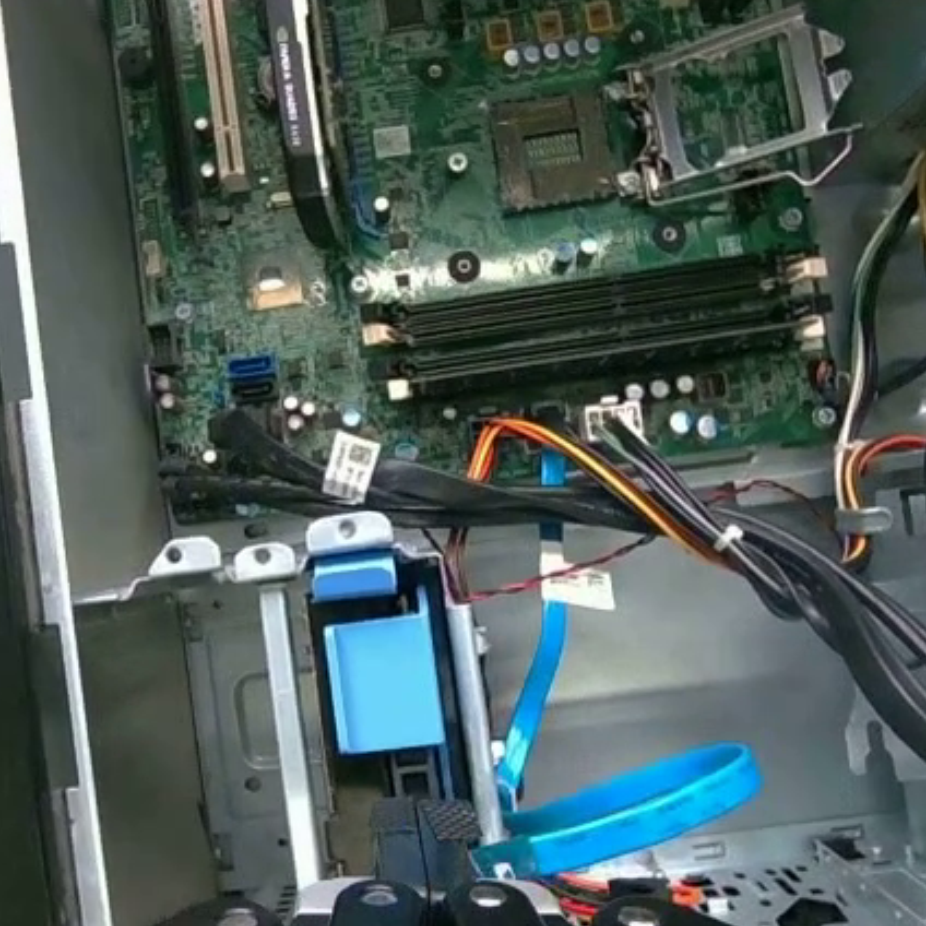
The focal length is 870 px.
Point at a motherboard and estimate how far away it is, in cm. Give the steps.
Location: (442, 202)
Edge pixels: (136, 220), (809, 220)
Size in the image = 809 − 136 = 673 px
True size ≈ 24.6 cm
Depth = focal length × true size / size in the image = 870 × 24.6 / 673 = 31.8 cm
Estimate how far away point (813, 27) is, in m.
0.29
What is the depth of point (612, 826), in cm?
16.9
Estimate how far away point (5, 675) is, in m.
0.16
